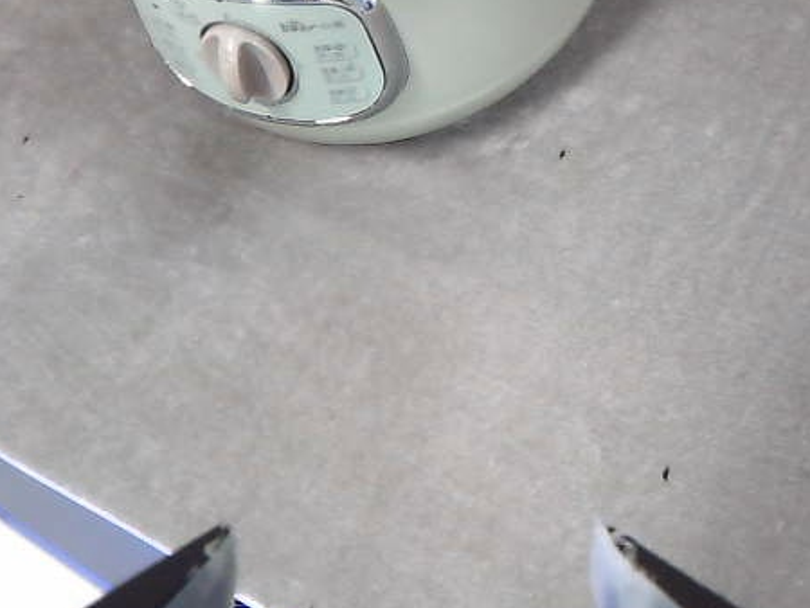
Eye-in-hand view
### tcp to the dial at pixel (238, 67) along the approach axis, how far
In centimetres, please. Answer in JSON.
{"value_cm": 23.9}

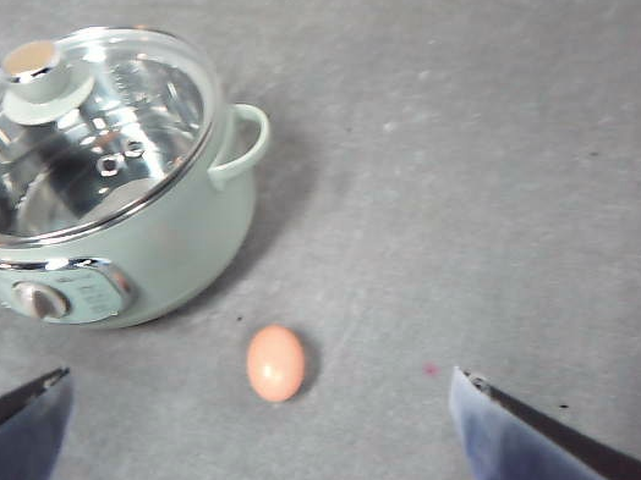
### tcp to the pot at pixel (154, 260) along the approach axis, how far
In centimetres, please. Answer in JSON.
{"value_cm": 26.5}

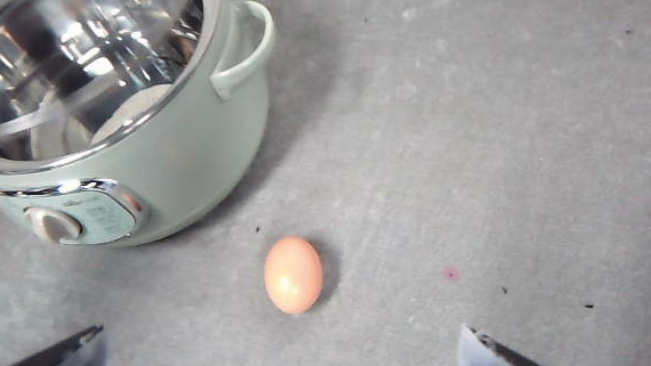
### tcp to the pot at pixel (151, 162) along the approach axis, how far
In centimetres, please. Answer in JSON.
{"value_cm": 23.1}

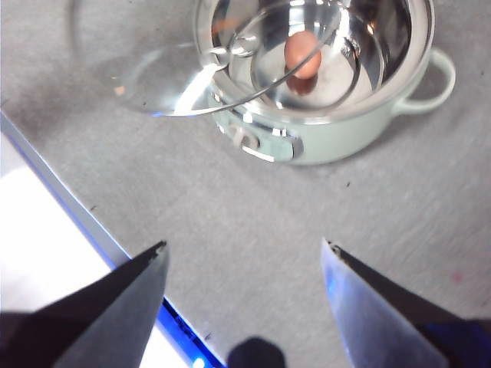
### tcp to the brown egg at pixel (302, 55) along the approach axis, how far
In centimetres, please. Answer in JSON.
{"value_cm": 30.8}

